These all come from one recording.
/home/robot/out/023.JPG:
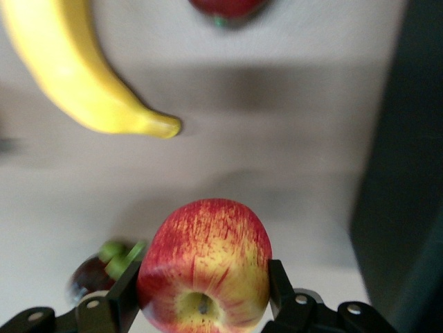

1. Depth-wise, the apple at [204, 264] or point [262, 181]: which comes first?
apple at [204, 264]
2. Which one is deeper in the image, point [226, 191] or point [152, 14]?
point [226, 191]
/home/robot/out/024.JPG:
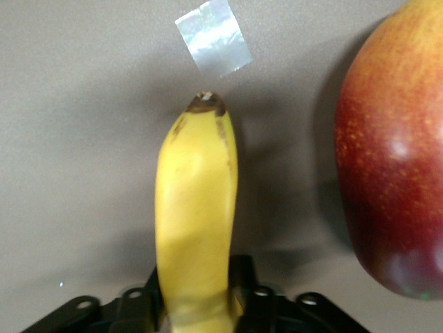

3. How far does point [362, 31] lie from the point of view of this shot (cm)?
11.5
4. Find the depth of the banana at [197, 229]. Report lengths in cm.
10.4
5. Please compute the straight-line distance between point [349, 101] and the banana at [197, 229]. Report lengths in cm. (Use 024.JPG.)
7.5
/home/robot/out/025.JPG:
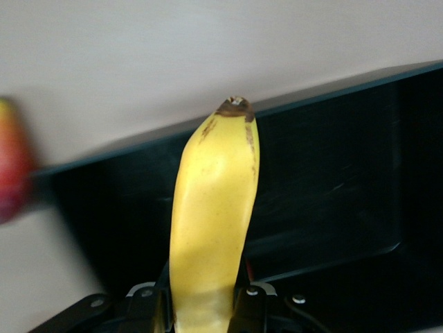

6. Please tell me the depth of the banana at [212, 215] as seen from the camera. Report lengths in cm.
11.0
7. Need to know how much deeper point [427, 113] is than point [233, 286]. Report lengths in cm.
12.6
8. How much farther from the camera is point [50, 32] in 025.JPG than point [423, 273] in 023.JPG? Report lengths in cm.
10.1
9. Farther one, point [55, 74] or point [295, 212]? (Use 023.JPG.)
point [295, 212]
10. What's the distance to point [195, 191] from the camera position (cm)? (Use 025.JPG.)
10.7
